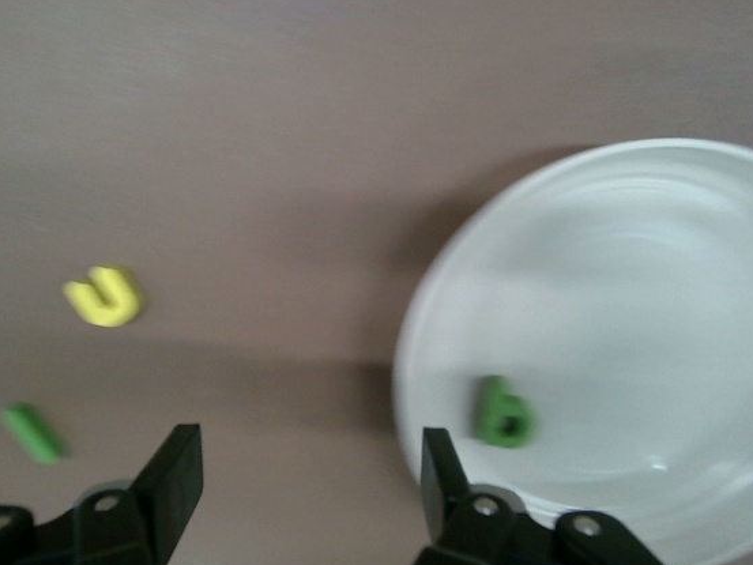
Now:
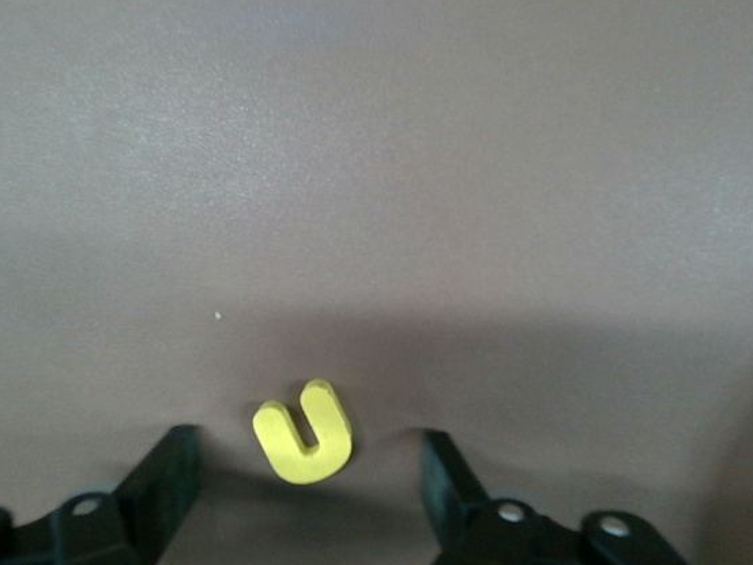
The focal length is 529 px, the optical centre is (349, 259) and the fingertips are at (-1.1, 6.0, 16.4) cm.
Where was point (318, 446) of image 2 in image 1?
[118, 304]
